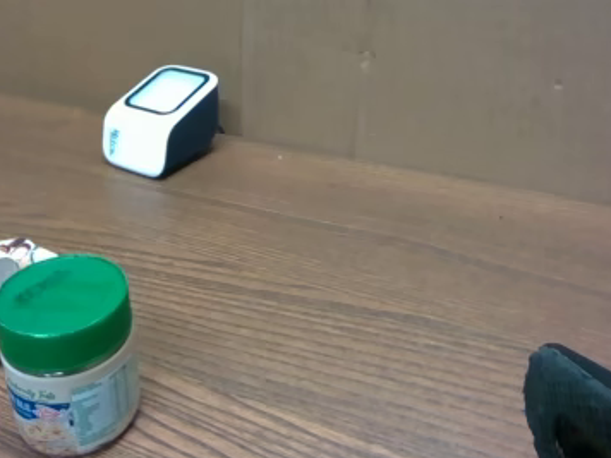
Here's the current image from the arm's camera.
Going by the picture, should the green-lidded jar be shifted left or right to make it more off-centre?
1. left
2. right
1.
With the gripper at the image centre, which of its sides is more likely to bump the green-lidded jar, left or right?
1. left
2. right
1.
